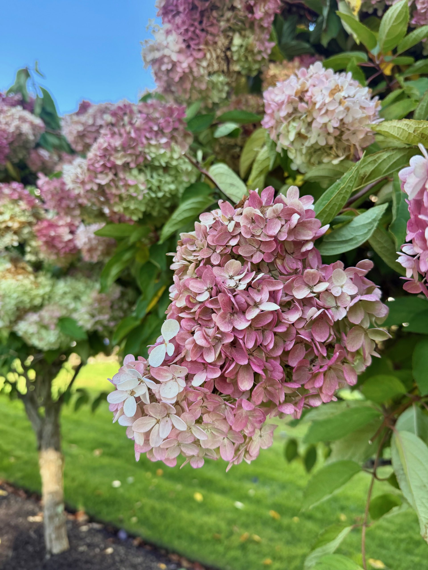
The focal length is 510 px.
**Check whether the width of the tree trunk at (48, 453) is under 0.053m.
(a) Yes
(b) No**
(b) No

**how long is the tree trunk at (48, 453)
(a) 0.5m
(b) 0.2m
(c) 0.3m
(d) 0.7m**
(d) 0.7m

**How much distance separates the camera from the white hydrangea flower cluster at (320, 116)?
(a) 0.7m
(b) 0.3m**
(a) 0.7m

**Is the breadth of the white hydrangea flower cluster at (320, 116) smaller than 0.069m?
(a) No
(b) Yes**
(a) No

